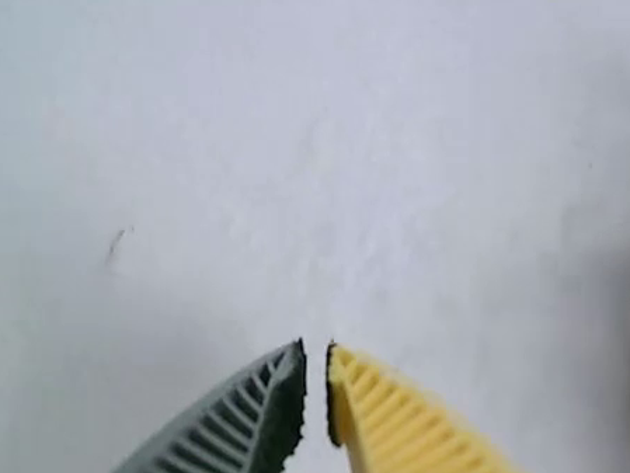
What's the camera's distance to the spot at pixel (7, 163)? Reply in plain English.
The distance between the lens and the spot at pixel (7, 163) is 10.8 inches.
Is the camera closer to the spot at pixel (208, 2) than to the spot at pixel (343, 327)?
nope
Let me check the distance from the spot at pixel (477, 184) to the spot at pixel (7, 163). Reply in plain English.
A string stretched from the spot at pixel (477, 184) to the spot at pixel (7, 163) would measure 7.7 inches.
How far does the spot at pixel (223, 265) lie from the point of view of this shot? Reply in plain English.
The scene depth at the spot at pixel (223, 265) is 9.5 inches.
How far away from the viewer does the spot at pixel (477, 184) sit? Reply in plain English.
The camera is separated from the spot at pixel (477, 184) by 9.7 inches.
